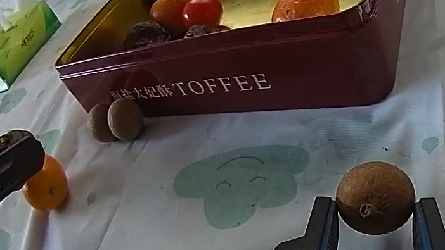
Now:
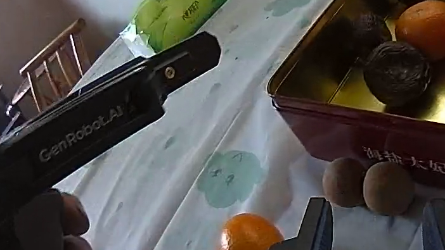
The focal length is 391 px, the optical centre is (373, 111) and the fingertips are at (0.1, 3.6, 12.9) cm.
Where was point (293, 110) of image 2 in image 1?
[70, 75]
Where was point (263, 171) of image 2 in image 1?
[60, 137]
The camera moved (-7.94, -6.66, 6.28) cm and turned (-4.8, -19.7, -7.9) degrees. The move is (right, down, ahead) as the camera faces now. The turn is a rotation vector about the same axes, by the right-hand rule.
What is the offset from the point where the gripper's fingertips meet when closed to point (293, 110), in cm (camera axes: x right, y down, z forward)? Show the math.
Same point in image 1: (70, 75)
Lens distortion: too large to triangulate
Depth ~ 19.3 cm
Right of the camera = (x - centre x) * depth / focal length = (293 - 373) * 19.3 / 391 = -3.9 cm
Down from the camera = (y - centre y) * depth / focal length = (110 - 111) * 19.3 / 391 = 0.0 cm
From the fingertips = (right, down, depth) - fingertips = (-3.9, 0.0, 19.3) - (0.1, 3.6, 12.9) = (-4.0, -3.6, 6.4) cm
Between the fingers? no
